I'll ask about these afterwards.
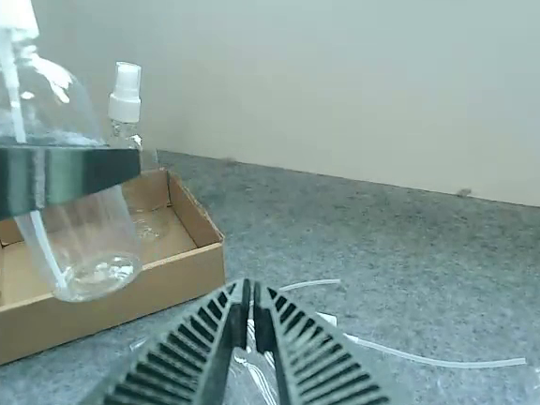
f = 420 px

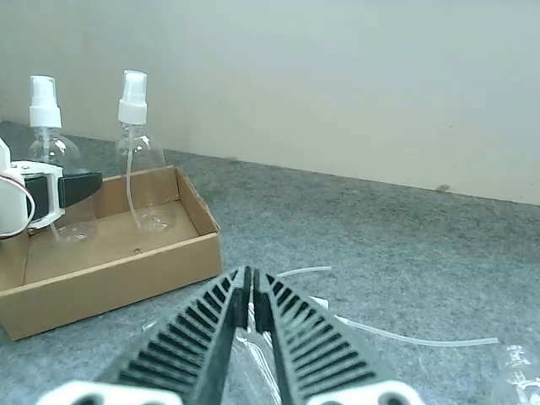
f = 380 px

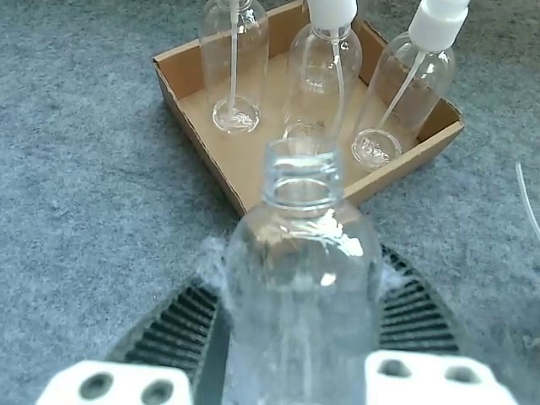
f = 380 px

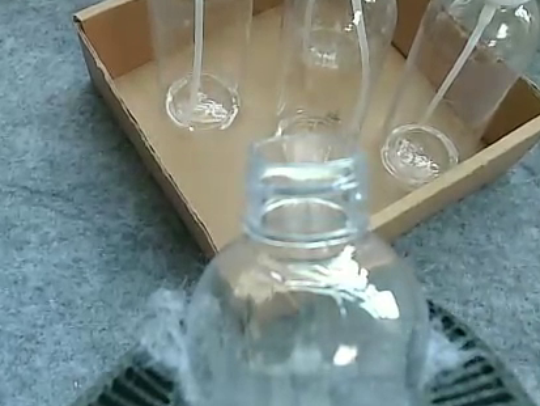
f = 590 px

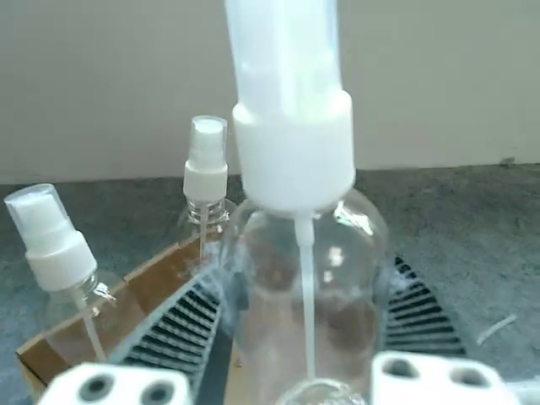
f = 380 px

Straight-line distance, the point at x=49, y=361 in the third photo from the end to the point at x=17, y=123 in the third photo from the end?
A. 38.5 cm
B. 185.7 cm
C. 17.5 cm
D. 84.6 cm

C.

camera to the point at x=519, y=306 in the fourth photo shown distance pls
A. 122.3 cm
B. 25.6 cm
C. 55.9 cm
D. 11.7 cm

B.

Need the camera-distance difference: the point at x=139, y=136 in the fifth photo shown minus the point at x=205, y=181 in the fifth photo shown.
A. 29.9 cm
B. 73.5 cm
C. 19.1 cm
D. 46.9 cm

C.

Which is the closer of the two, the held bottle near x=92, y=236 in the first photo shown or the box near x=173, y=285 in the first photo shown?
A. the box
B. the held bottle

B.

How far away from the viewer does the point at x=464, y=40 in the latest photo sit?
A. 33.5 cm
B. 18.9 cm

A.

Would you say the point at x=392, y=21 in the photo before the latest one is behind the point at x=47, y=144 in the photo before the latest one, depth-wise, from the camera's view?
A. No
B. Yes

A.

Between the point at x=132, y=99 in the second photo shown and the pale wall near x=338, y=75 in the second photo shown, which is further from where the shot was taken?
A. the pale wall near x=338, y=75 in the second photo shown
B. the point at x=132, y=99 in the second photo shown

A.

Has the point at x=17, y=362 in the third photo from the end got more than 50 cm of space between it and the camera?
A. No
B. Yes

A.

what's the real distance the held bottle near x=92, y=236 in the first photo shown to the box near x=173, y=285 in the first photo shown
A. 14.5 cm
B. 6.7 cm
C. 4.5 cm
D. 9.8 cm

A.

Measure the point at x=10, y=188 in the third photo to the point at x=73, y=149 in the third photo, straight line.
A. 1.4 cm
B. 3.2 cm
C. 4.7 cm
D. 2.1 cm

C.

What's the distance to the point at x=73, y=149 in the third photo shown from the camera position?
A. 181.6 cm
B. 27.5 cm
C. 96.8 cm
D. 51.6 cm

B.

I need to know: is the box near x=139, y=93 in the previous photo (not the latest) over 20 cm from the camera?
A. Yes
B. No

A.

